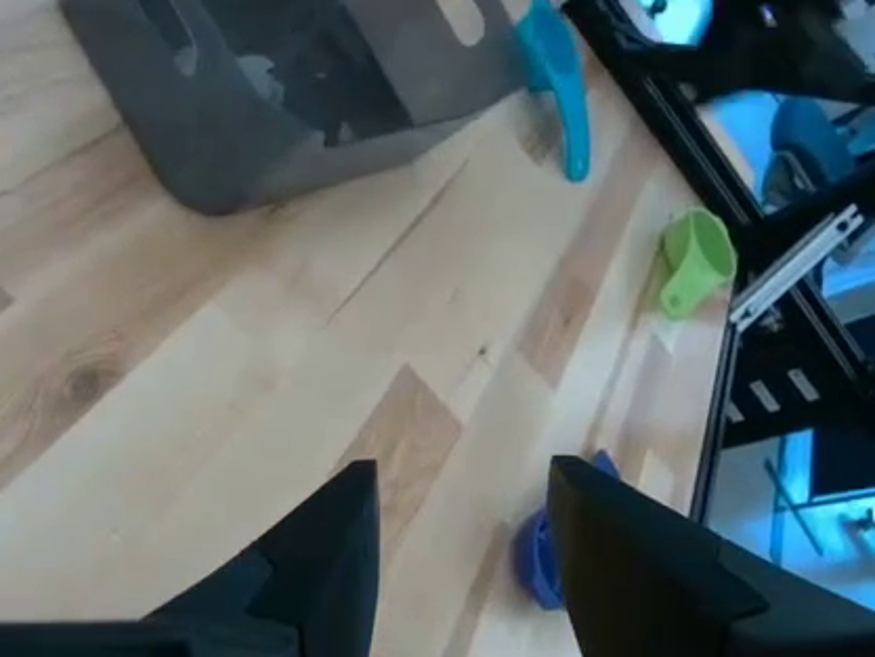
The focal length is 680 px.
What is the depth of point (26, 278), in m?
0.24
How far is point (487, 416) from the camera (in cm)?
36.8
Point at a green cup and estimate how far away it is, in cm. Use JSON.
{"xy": [699, 250], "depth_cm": 55.4}
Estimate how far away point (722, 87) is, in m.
0.46
